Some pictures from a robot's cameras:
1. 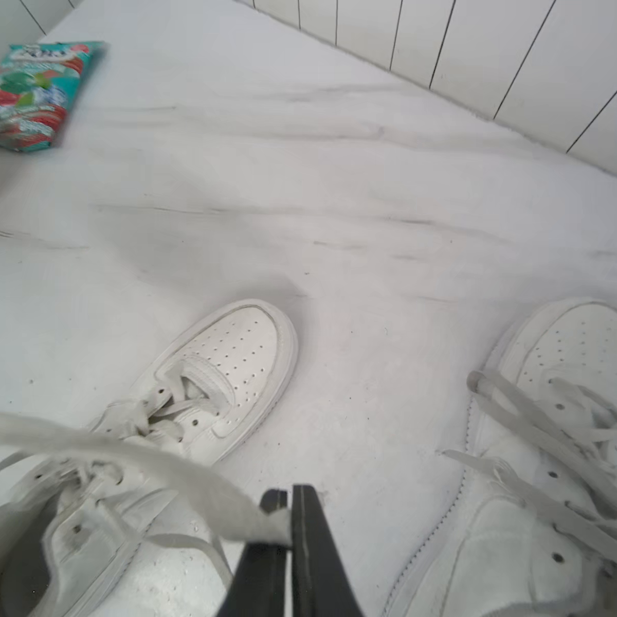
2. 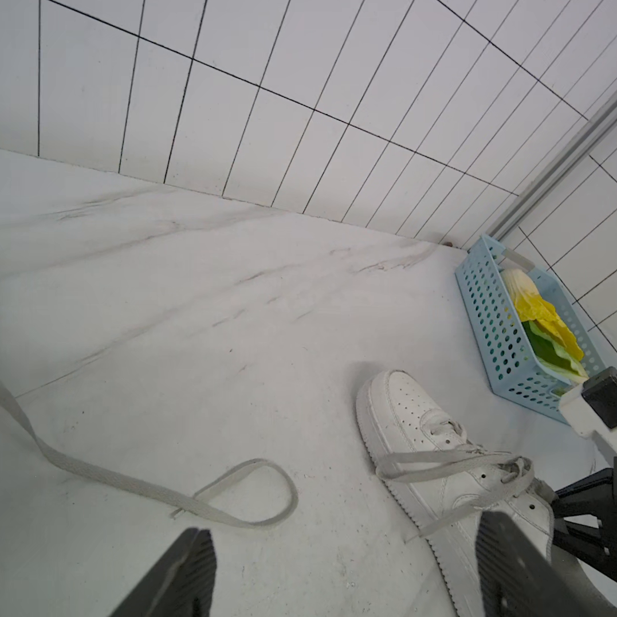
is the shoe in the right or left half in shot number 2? Right.
